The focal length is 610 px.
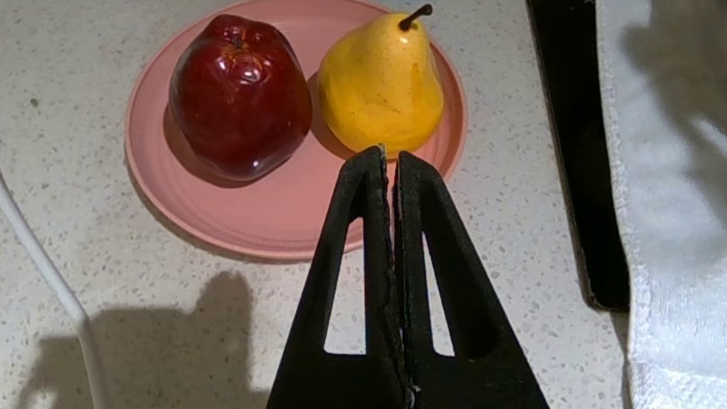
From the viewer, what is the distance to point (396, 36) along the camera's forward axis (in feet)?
1.00

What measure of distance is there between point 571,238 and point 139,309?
246mm

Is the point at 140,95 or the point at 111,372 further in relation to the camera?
the point at 140,95

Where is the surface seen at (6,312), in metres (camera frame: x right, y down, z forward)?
(-0.192, 0.058, 0.315)

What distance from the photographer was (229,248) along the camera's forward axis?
32.4 cm

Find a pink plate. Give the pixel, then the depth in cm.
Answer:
(284,218), 34.8 cm

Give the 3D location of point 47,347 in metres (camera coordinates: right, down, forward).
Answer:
(-0.164, 0.075, 0.307)

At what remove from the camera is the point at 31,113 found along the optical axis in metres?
0.39

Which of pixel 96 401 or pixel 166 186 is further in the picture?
pixel 166 186

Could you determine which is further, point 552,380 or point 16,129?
point 16,129

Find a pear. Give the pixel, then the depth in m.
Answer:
[383,82], 0.319 m

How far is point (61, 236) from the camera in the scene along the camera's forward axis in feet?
1.12

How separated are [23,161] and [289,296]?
192 mm

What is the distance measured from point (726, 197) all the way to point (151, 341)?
1.100 feet

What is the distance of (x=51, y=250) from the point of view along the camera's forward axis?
336 mm

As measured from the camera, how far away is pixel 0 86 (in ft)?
1.31

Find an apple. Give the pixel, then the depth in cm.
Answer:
(238,96), 29.8 cm

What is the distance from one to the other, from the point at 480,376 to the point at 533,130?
0.34m

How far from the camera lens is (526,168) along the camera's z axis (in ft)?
1.26

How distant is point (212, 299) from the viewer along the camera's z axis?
0.33 metres
